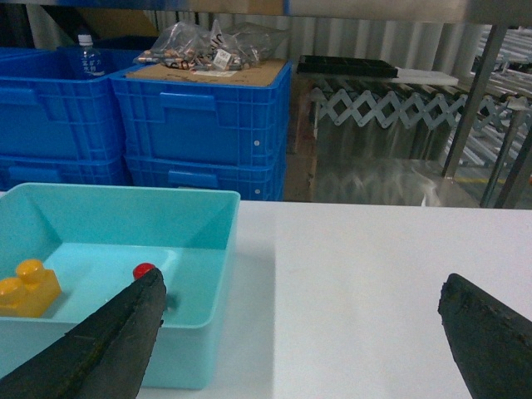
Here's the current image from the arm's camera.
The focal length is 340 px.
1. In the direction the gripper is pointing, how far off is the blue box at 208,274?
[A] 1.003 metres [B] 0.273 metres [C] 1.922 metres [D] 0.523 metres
[B] 0.273 metres
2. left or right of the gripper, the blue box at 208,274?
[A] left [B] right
[A] left
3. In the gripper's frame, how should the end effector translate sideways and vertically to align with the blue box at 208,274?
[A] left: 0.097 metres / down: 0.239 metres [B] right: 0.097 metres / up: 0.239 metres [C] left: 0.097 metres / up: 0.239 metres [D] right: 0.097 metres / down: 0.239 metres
[A] left: 0.097 metres / down: 0.239 metres
